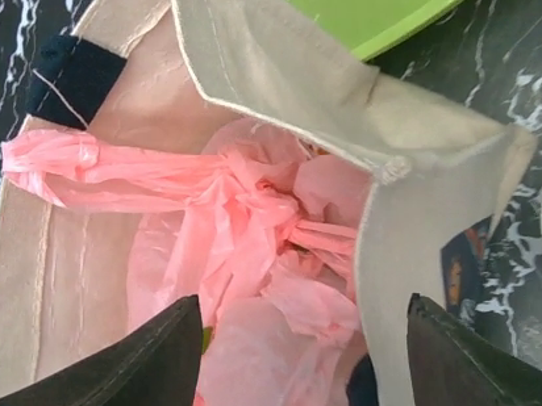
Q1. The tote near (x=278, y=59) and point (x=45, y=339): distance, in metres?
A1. I get 0.165m.

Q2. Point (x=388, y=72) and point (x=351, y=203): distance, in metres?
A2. I get 0.199m.

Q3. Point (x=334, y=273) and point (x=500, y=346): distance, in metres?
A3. I get 0.213m.

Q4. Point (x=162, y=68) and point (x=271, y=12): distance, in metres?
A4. I get 0.054m.

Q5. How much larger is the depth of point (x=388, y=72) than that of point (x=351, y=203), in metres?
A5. Close to 0.167m.

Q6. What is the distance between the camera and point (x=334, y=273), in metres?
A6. About 0.242m.

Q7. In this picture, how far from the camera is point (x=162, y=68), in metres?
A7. About 0.256m.

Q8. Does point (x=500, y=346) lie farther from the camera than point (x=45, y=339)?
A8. Yes.

